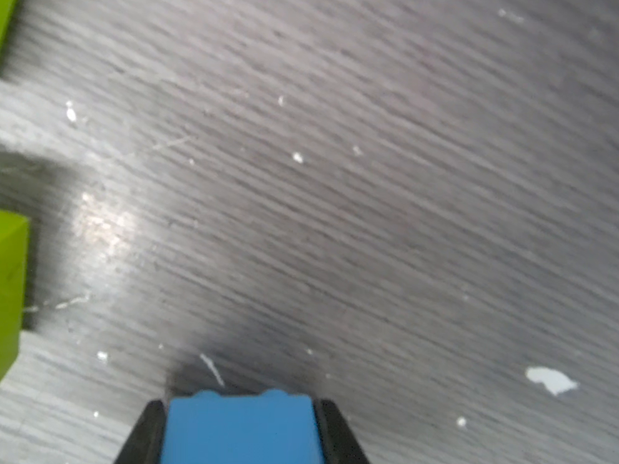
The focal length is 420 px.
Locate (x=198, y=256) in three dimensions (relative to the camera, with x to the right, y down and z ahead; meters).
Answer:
(-0.024, 0.005, 0.088)

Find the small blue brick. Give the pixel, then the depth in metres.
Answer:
[238,445], 0.081 metres

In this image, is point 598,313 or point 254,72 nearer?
point 254,72

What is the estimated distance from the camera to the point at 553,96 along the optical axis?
0.284 ft

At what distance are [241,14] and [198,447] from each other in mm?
74

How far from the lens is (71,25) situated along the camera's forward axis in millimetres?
67

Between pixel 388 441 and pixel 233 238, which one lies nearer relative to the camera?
pixel 233 238

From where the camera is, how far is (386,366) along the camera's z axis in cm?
10.6

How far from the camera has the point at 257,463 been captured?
78 millimetres

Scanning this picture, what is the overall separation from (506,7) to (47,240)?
0.099 meters

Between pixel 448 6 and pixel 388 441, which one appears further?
pixel 388 441

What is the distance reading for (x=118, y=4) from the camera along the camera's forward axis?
67 mm

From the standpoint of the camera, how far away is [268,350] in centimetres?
10.0

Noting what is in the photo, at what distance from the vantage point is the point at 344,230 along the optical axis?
91 mm

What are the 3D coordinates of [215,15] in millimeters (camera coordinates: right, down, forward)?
(-17, -37, 71)

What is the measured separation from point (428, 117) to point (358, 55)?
18 millimetres

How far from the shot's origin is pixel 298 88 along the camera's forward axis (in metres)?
0.078
